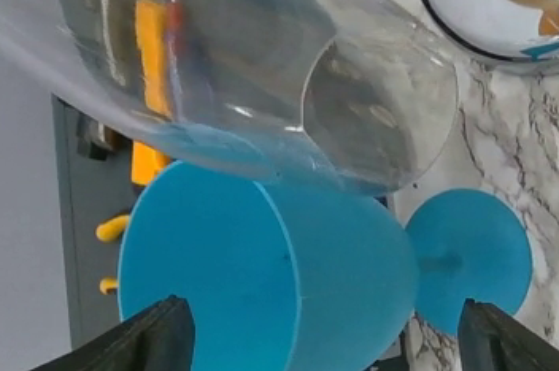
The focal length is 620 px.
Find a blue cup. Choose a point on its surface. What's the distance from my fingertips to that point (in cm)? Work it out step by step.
Where the fingertips would meet: at (324, 318), depth ≈ 14.9 cm
Blue cup: at (269, 317), depth ≈ 24.0 cm
Forward = object depth - fingertip depth = 24.0 - 14.9 = 9.1 cm
Right of the fingertips ≈ -2.6 cm
Down from the fingertips ≈ 1.2 cm
Total distance = sqrt(forward^2 + right^2 + down^2) = sqrt(9.1^2 + (-2.6)^2 + 1.2^2) = 9.5 cm
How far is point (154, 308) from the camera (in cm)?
13.6
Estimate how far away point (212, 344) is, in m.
0.224
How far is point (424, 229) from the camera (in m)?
0.327
